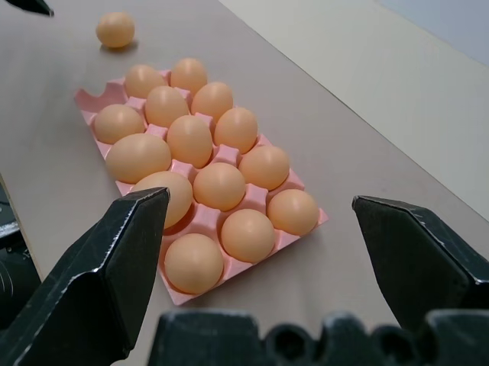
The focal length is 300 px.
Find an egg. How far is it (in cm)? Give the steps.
Pixel: (140, 155)
Edge pixels: (108, 169), (166, 144)
Apparent span = sqrt((166 - 108)^2 + (169 - 144)^2) = 63 px
Physical span: about 4.7 cm
Depth = focal length * physical span / apparent span = 300 * 4.7 / 63 = 22.4 cm
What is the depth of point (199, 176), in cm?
23.7
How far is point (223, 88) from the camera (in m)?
0.305
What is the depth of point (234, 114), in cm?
27.7
